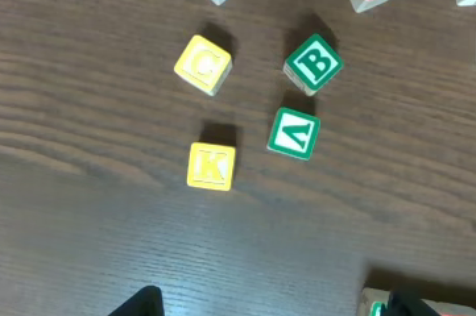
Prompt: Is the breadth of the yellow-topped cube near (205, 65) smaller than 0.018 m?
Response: no

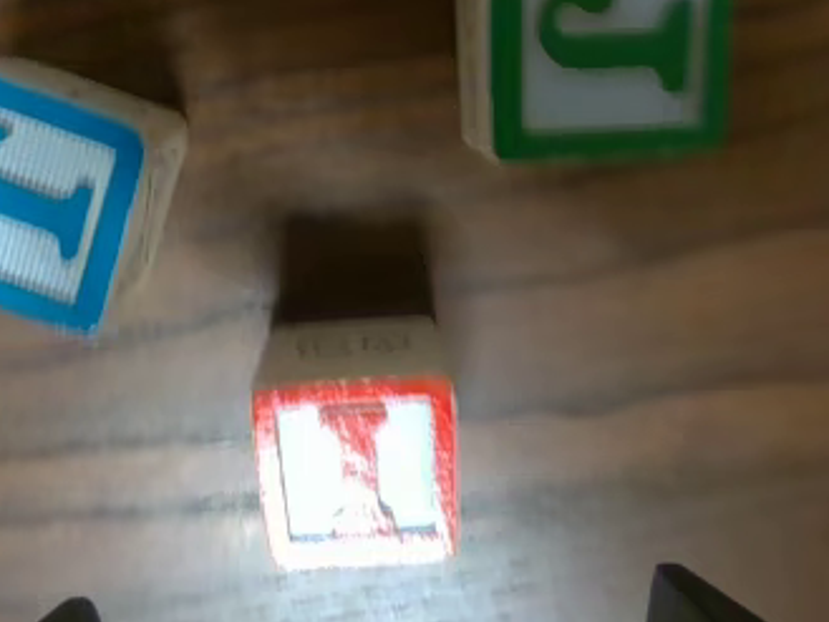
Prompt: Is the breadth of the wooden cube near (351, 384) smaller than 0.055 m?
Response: yes

